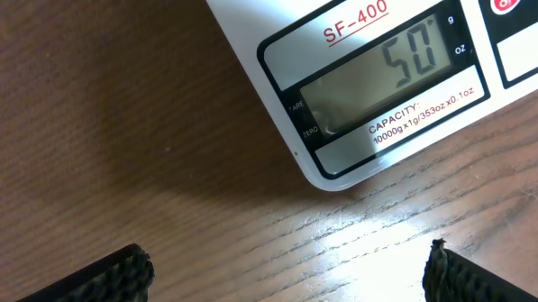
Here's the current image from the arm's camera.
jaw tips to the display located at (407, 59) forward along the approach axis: 0.036m
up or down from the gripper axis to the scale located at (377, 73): up
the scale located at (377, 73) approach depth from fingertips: 0.035m
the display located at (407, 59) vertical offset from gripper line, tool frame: up by 0.060m
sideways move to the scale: right by 0.032m
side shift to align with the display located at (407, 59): right by 0.042m
